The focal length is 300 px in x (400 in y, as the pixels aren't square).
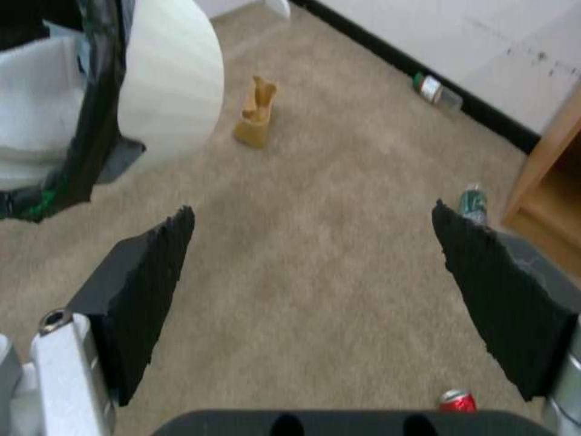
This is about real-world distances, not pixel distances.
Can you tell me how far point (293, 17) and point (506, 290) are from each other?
1.32m

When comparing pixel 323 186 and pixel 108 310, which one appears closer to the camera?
pixel 108 310

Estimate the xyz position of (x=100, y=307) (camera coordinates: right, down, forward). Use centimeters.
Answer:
(-4.6, 1.6, 7.1)

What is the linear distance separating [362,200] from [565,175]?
1.757ft

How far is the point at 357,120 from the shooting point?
3.018 ft

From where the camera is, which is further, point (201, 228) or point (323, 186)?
point (323, 186)

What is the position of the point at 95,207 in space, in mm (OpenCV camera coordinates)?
(-429, -21, 641)

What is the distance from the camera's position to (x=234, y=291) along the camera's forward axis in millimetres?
581

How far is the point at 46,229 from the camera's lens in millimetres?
599

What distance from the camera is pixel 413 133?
2.997 ft

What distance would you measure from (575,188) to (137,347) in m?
1.01

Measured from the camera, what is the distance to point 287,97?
0.94 m

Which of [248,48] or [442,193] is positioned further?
[248,48]

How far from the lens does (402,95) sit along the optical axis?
3.354 feet

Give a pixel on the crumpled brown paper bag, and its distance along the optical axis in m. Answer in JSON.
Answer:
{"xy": [257, 111], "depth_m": 0.788}

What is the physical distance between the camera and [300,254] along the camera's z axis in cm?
64.0

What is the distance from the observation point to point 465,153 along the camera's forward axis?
0.89m

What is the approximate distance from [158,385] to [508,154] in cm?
105.6
